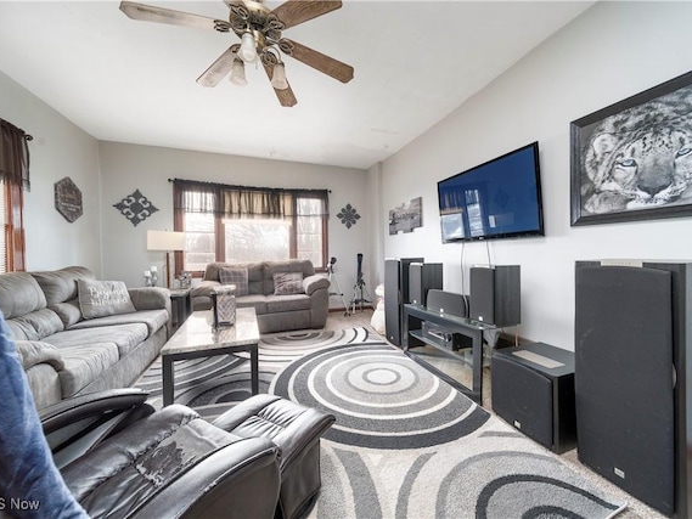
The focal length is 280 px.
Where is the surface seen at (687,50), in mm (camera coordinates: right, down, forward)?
(1779, -1085, 1359)

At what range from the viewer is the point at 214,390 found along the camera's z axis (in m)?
2.33

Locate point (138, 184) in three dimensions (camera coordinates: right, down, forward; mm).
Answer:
(-2995, -1094, 4285)

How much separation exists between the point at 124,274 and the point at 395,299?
12.8 ft

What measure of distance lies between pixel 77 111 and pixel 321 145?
2750 millimetres

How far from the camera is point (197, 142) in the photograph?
4165 mm

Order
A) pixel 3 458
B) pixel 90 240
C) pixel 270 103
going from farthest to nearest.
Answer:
pixel 90 240 → pixel 270 103 → pixel 3 458

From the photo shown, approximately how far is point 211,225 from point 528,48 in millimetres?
4510

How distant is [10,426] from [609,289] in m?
1.95

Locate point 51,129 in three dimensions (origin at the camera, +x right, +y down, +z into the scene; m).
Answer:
(-3.11, -1.38, 3.20)

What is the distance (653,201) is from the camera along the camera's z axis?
1.48 metres

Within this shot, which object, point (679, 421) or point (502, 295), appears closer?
point (679, 421)

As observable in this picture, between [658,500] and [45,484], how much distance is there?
6.55ft

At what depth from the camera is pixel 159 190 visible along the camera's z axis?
437 centimetres

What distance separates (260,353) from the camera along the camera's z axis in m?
3.11

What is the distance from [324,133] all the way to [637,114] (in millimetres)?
3067

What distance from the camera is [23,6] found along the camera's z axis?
74.9 inches

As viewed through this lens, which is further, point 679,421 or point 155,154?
point 155,154

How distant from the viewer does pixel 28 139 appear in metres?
2.84

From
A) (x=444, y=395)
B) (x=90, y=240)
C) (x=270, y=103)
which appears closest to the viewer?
(x=444, y=395)

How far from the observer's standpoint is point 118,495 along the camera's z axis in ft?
3.00

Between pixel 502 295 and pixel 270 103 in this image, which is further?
pixel 270 103

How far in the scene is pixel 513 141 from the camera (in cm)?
237
